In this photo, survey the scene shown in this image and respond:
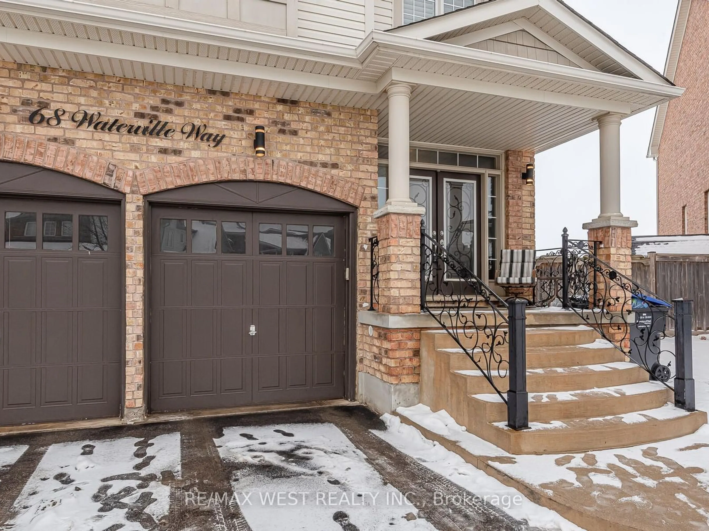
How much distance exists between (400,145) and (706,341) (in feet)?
25.9

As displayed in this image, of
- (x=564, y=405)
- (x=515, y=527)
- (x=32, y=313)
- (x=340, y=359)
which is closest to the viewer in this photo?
(x=515, y=527)

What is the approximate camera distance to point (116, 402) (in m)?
5.01

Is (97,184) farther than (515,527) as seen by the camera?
Yes

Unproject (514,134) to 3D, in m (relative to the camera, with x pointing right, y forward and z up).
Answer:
(2.16, 6.82, 1.76)

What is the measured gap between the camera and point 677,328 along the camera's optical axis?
4.54 m

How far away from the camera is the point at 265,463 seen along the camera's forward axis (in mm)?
3779

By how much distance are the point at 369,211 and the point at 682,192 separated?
12.6 metres

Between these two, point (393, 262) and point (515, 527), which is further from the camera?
point (393, 262)

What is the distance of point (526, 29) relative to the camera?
17.8 ft

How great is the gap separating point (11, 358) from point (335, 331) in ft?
10.4

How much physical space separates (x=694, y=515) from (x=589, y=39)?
4.67 meters

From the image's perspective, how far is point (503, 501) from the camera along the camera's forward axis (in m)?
3.12

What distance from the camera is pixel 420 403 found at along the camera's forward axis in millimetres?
4938

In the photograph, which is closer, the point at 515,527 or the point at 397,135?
the point at 515,527

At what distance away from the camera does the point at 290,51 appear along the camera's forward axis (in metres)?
4.75

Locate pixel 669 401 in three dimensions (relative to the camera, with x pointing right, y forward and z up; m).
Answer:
(2.97, 4.78, -1.29)

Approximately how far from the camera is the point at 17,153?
4.57 m

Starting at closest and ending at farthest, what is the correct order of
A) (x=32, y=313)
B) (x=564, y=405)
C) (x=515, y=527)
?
(x=515, y=527), (x=564, y=405), (x=32, y=313)

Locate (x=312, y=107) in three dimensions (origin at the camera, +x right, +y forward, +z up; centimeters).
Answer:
(-46, 561, 175)

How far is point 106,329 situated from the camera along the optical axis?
16.4 ft

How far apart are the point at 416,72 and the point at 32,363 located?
4664 mm

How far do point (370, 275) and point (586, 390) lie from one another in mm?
2431
